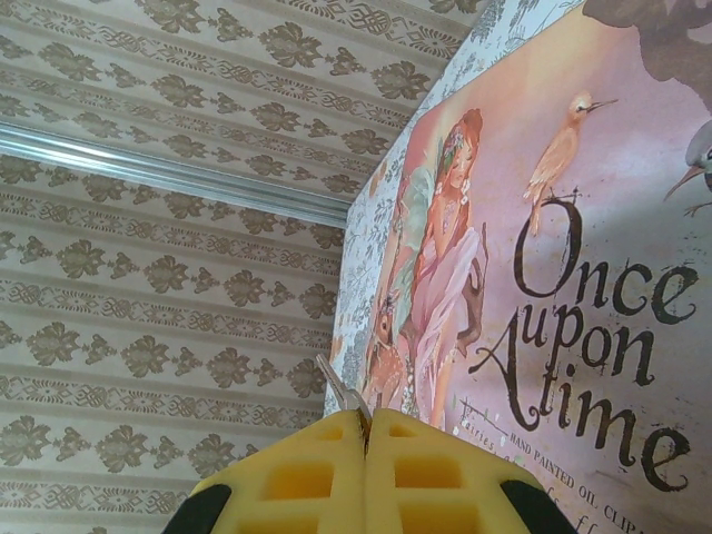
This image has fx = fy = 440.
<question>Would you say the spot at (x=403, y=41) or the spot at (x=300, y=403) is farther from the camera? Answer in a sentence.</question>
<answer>Of the spot at (x=403, y=41) and the spot at (x=300, y=403), the more remote from the camera is the spot at (x=300, y=403).</answer>
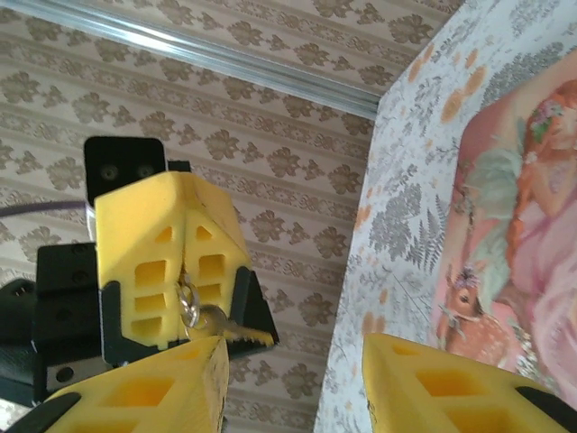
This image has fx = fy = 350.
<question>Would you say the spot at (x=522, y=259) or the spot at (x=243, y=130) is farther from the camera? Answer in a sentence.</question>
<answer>Of the spot at (x=522, y=259) and the spot at (x=243, y=130), the more remote from the camera is the spot at (x=243, y=130).</answer>
